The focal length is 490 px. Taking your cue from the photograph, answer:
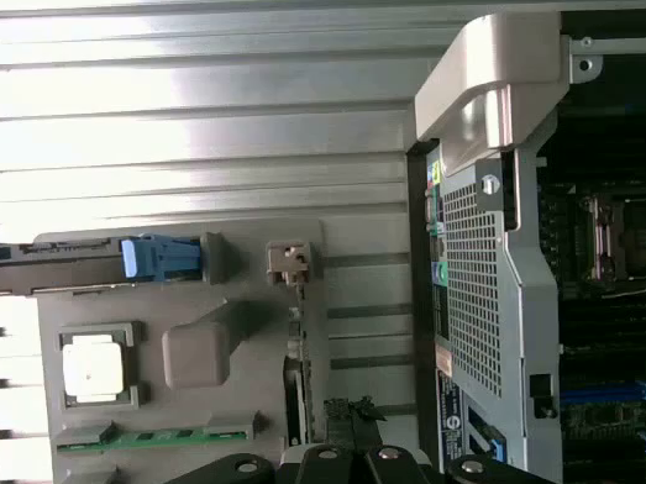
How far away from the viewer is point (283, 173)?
38.1cm

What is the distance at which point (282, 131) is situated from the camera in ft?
1.252

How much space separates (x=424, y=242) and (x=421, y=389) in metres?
0.110

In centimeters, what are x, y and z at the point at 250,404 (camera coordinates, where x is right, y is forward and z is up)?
(-5.6, 36.5, -12.4)

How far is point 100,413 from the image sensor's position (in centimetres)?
35.4

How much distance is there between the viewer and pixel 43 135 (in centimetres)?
37.8

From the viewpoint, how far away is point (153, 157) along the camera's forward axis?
378mm

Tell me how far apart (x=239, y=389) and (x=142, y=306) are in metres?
0.095

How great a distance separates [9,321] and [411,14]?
0.389m

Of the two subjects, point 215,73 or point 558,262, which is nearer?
point 558,262

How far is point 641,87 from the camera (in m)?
0.297

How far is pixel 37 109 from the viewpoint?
37.8 cm

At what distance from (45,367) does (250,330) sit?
0.519 ft

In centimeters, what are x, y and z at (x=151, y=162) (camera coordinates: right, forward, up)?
(-13.2, 37.9, 6.1)

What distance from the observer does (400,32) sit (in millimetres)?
382

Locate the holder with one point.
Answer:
(193, 354)

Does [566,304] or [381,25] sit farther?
[381,25]

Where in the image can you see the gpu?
(297,382)
